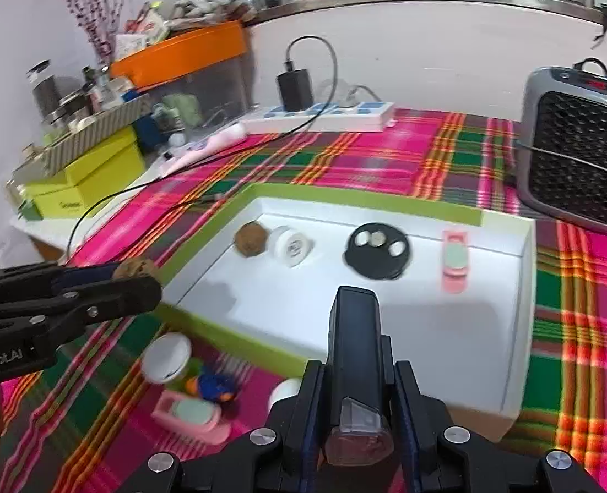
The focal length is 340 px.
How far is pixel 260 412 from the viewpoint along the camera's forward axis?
171mm

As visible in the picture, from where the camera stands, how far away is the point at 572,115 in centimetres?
17.8

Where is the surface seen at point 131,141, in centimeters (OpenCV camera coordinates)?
(-30.5, -19.0, 52.3)

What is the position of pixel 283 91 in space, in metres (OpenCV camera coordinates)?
(-0.039, -0.248, 0.501)

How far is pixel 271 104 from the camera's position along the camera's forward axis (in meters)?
0.714

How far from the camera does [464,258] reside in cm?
19.7

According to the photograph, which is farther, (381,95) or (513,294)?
(381,95)

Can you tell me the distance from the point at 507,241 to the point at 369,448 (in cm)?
19.2

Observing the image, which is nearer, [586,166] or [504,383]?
[504,383]

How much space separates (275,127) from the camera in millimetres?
524

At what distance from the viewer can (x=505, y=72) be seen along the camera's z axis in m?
0.433

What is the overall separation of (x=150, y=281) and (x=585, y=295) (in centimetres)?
26.9

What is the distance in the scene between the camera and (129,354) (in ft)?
0.752

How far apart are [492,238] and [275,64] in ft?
1.992

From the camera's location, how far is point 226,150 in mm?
519

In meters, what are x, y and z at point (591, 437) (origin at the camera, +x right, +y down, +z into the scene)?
(0.145, 0.095, 0.104)

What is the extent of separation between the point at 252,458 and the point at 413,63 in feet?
2.016

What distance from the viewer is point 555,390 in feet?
0.435

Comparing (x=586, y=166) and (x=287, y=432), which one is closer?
(x=287, y=432)

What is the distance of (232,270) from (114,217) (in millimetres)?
283

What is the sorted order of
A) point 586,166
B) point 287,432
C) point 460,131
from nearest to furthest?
point 287,432, point 586,166, point 460,131

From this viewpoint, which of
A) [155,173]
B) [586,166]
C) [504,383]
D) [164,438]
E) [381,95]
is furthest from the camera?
[381,95]

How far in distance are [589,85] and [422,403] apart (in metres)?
0.253
